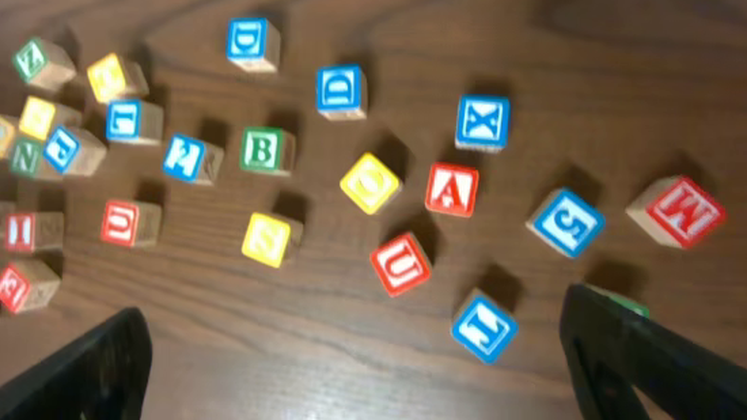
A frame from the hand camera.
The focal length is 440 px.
Question: Where does the yellow cube @ (370, 184) sit, left or right, with respect to the gripper?
Answer: Confirmed: right.

Question: Can you tell me the distance from the gripper's fingers to the blue-faced cube @ (253, 33)? Use inches.
Answer: It measures 10.7 in.

Question: what's the forward distance to the animal-picture cube @ (401, 263) from the fingertips along the gripper's axis
Use inches.
Answer: 6.4 in ahead.

